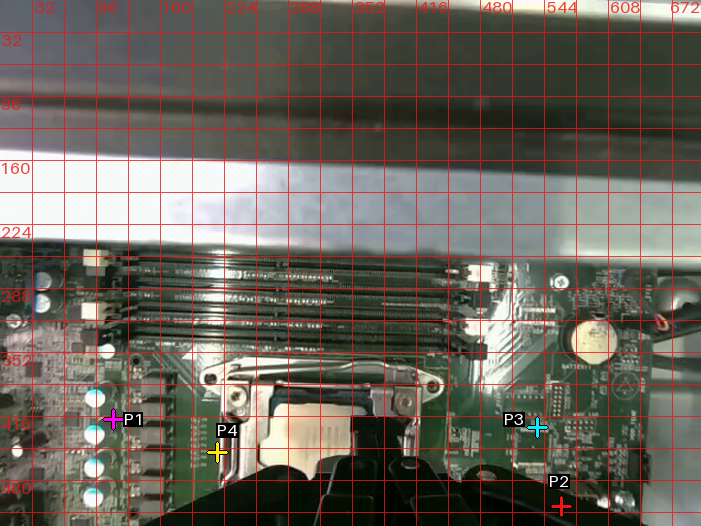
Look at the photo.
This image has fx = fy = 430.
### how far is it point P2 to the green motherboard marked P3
103 mm.

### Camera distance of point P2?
95 mm.

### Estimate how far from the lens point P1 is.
185 mm.

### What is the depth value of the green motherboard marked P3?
190 mm.

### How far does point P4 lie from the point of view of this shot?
186 mm.

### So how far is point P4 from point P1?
47 mm.

